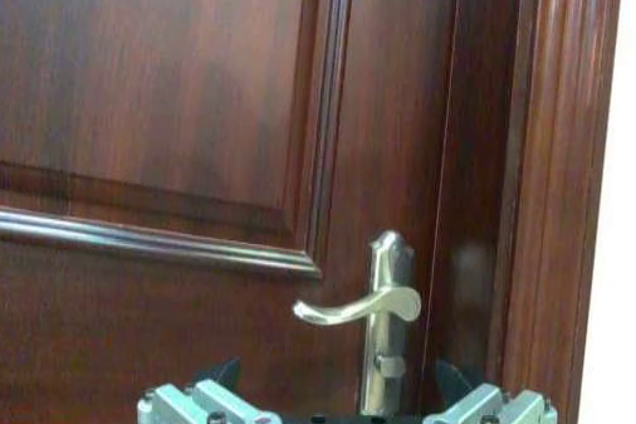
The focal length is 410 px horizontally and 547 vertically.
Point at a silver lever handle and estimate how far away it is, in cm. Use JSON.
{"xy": [401, 301], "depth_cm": 37.2}
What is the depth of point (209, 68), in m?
0.375
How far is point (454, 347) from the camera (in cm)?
38.3
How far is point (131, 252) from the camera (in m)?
0.364
